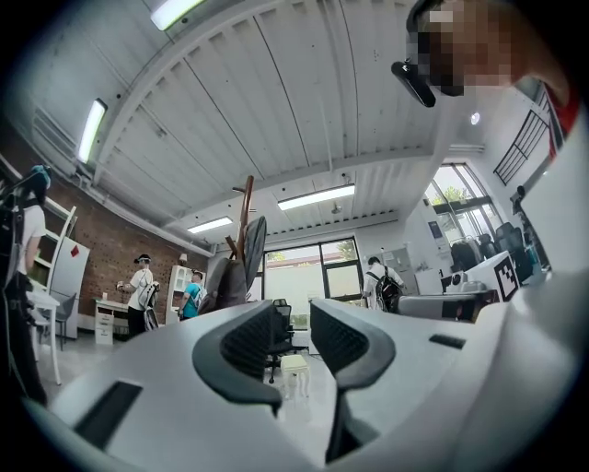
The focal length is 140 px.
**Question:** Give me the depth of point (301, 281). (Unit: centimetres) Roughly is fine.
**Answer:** about 346 centimetres

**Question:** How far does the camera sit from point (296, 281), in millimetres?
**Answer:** about 3481 millimetres

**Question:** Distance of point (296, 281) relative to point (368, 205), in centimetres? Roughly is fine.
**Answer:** about 258 centimetres

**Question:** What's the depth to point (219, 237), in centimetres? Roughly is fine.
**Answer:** about 394 centimetres

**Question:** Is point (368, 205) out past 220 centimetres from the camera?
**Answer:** yep

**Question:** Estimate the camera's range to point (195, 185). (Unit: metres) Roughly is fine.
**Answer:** about 2.08 metres

